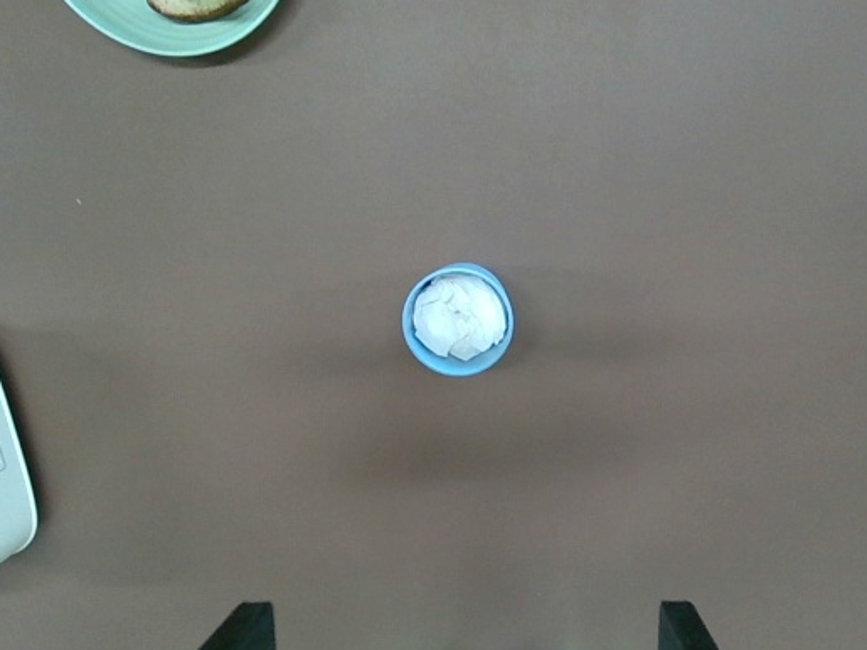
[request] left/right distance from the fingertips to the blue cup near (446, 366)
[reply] That's 0.04 m left.
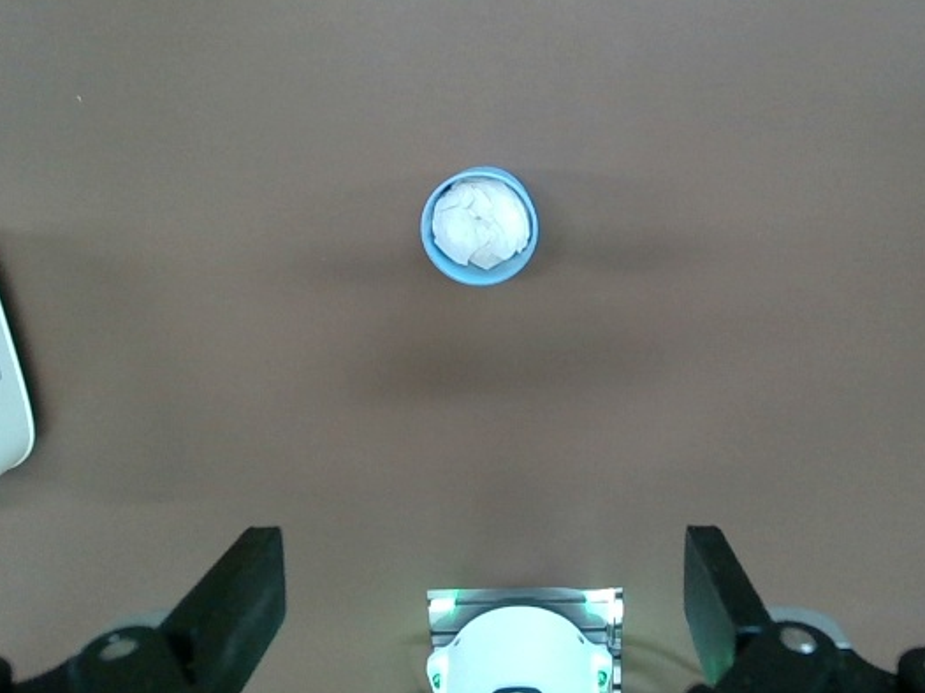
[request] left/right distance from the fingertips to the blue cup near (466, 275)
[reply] That's 0.03 m left.
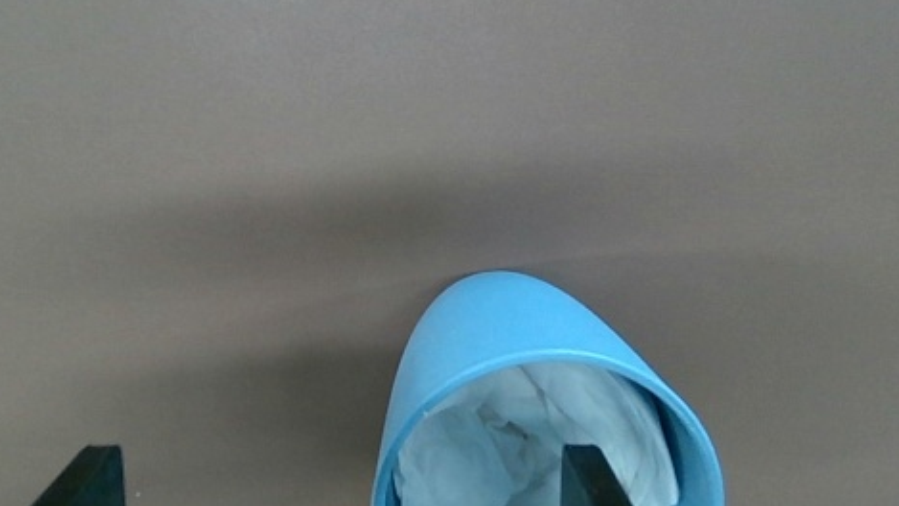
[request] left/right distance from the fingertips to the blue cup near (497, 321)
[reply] That's 0.04 m right.
